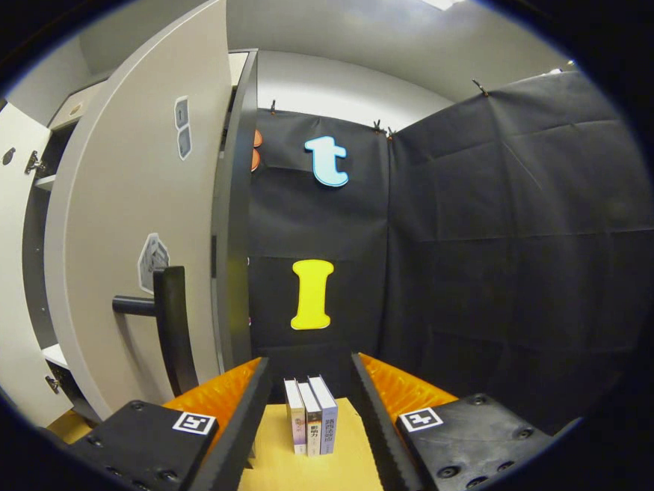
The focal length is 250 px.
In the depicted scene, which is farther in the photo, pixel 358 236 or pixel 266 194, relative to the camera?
pixel 358 236

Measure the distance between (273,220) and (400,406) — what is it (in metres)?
0.901

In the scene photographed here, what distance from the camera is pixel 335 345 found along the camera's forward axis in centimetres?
99.7

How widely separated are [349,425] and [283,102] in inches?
63.88

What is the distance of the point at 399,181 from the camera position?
1085 mm

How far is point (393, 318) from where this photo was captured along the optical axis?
1.034 m

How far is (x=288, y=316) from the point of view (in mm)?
917

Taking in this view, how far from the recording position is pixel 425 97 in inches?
78.13

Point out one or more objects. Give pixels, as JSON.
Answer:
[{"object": "black handle", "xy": [169, 327]}, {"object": "wooden table", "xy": [303, 483]}]

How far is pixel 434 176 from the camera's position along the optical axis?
0.896 meters

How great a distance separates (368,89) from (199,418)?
2269mm

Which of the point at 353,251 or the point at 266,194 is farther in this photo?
the point at 353,251

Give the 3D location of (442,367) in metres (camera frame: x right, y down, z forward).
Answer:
(0.480, 0.542, 0.766)

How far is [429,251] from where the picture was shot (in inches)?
35.63

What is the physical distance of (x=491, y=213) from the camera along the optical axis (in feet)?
2.196

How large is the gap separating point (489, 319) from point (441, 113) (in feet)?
3.196

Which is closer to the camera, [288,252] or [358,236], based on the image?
[288,252]

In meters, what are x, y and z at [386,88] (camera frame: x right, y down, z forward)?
(0.601, -1.649, 1.737)
